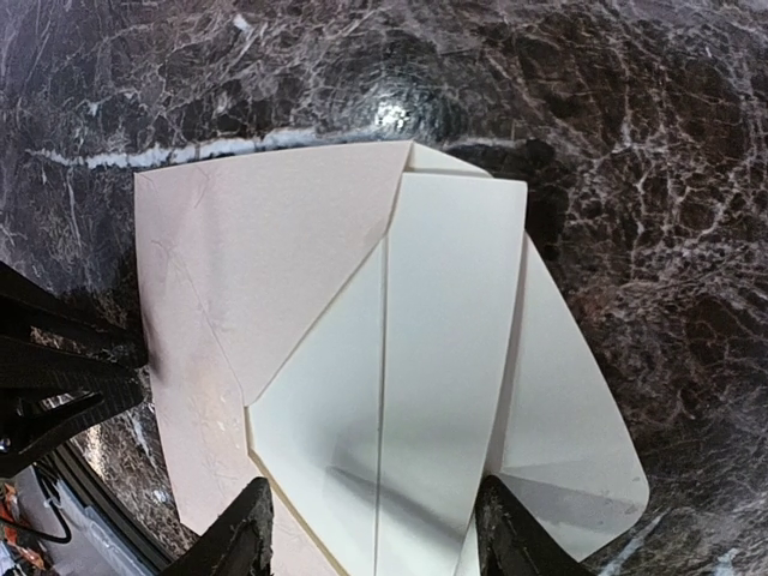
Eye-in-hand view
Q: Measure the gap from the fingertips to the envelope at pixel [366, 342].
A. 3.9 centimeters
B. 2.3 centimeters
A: A
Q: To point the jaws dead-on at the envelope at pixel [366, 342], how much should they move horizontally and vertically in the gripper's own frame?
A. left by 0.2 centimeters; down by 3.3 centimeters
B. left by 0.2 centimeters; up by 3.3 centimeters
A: B
